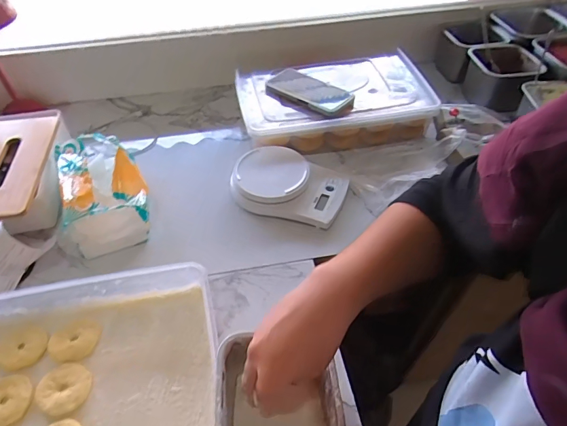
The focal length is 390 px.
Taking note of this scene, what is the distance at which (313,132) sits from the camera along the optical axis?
68.9 centimetres

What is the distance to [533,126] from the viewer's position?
0.772 ft

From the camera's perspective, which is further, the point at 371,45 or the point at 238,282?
the point at 371,45

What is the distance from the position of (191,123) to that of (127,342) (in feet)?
1.572

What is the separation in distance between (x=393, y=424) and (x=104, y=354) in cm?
84.7

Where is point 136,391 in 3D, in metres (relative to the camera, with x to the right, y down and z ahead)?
(-0.173, 0.209, 0.445)

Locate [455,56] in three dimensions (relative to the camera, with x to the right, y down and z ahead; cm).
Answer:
(35.4, -32.2, 82.2)

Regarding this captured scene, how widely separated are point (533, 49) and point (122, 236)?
80.3 cm

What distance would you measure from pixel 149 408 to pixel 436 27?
87.1cm

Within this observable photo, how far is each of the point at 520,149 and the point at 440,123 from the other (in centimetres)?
51.5

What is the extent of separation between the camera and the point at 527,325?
21.7 centimetres

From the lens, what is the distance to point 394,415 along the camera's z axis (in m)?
1.026

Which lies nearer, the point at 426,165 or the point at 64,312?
the point at 64,312

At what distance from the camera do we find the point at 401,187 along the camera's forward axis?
25.60 inches

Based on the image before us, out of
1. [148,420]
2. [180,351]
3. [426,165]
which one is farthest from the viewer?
[426,165]

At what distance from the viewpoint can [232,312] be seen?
20.67 inches

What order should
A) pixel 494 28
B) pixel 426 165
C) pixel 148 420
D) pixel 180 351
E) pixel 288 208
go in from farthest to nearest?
pixel 494 28 > pixel 426 165 > pixel 288 208 > pixel 180 351 > pixel 148 420

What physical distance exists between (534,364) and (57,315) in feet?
1.725

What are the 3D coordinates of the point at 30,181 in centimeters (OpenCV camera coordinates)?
(-38.0, -4.7, 57.7)

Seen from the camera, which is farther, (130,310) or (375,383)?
(375,383)

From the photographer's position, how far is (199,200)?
682 mm

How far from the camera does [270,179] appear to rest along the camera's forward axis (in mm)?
633

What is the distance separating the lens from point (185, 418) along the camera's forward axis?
0.430m
